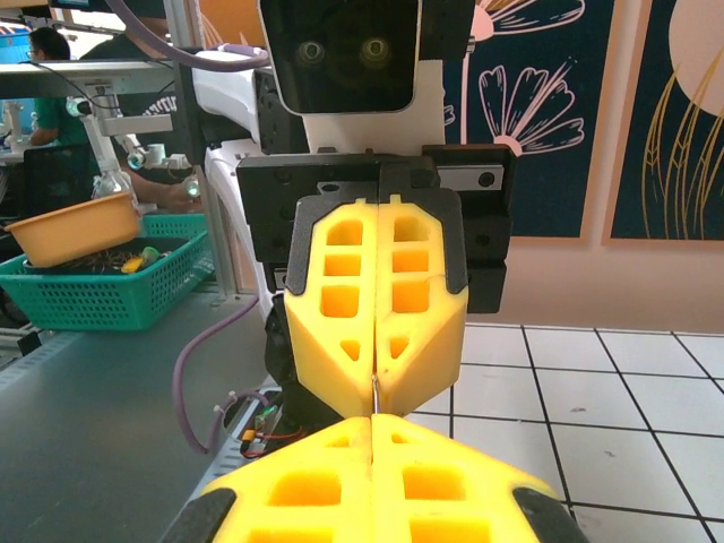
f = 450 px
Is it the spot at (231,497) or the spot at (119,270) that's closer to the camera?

spot at (231,497)

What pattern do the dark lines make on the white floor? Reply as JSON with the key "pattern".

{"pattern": "grid"}

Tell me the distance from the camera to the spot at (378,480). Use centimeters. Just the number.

6.6

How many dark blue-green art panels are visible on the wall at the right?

Two panels

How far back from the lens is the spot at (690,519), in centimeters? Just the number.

36.1

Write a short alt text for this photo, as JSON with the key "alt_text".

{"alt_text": "Yellow gripper fingers meeting tip to tip in front of a robot with a dark face panel, in a workshop with a tiled floor"}

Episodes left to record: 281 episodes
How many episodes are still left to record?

There are 281 episodes left to record.

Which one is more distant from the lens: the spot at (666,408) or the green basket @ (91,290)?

green basket @ (91,290)

